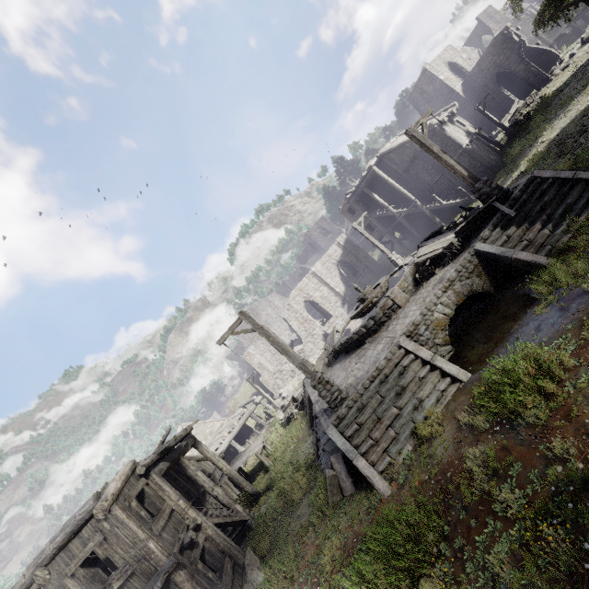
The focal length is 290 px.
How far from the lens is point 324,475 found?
1036 centimetres

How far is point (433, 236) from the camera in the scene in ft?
48.5

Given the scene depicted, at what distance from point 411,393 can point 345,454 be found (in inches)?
104

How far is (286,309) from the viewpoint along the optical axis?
36281 mm

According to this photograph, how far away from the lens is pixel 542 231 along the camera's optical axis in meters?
9.52

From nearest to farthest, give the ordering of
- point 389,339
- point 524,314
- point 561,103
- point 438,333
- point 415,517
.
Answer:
point 415,517 → point 524,314 → point 438,333 → point 389,339 → point 561,103

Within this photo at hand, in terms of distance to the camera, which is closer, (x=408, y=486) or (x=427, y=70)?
(x=408, y=486)

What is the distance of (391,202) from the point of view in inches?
1245

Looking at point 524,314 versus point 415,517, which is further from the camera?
point 524,314

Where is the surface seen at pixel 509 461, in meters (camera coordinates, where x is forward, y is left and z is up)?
(5.28, -3.85, -3.00)

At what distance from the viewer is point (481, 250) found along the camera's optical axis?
10109 mm

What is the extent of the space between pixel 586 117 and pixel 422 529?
22049 mm

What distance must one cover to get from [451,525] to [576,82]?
31542mm

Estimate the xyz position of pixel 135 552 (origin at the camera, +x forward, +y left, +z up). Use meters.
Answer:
(8.55, 4.61, -7.50)

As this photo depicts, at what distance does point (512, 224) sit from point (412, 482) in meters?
8.98

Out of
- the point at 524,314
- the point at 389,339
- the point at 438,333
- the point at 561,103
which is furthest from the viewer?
the point at 561,103

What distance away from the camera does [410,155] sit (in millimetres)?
27656

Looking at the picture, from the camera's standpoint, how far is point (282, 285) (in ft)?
218

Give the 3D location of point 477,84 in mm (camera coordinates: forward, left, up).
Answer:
(32531, -20180, 23229)

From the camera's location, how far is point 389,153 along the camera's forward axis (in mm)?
28672

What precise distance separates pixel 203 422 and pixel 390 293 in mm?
23836

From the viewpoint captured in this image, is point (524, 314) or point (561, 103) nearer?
point (524, 314)

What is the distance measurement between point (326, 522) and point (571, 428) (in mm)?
6877
